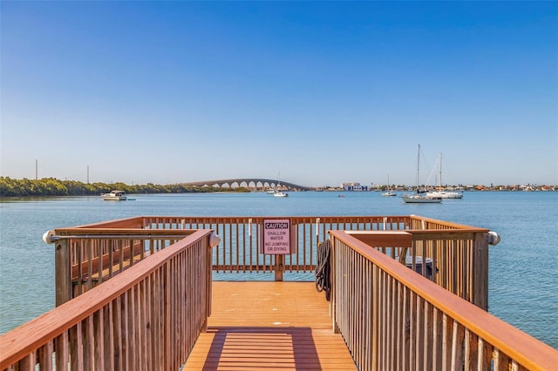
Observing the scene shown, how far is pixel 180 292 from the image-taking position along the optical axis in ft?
8.41

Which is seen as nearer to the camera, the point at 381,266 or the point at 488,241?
the point at 381,266

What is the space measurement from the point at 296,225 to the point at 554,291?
817 cm

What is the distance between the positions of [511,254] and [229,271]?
13599 mm

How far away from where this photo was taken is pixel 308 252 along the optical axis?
44.1ft

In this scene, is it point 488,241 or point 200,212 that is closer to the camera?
point 488,241

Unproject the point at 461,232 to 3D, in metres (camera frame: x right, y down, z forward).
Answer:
(2.07, 0.54, 3.88)

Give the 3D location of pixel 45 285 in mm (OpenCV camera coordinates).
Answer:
(-5699, 2439, 8352)

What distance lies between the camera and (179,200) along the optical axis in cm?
7388

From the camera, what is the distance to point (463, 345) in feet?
4.17

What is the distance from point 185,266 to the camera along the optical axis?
272 centimetres

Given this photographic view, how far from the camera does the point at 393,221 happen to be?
5.88m

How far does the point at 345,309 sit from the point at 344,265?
403mm

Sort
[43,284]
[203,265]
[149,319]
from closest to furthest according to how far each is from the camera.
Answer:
[149,319]
[203,265]
[43,284]

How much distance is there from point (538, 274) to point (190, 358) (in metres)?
12.1

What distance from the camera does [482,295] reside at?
4062 mm

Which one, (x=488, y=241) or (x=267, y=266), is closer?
(x=488, y=241)

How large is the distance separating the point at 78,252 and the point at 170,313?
2.12 m

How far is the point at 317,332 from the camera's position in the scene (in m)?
3.72

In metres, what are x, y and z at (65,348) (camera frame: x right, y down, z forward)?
(-0.70, 0.54, 1.12)

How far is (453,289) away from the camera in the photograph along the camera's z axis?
3990 millimetres

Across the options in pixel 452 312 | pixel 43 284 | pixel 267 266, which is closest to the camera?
pixel 452 312

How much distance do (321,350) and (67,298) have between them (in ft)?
9.16
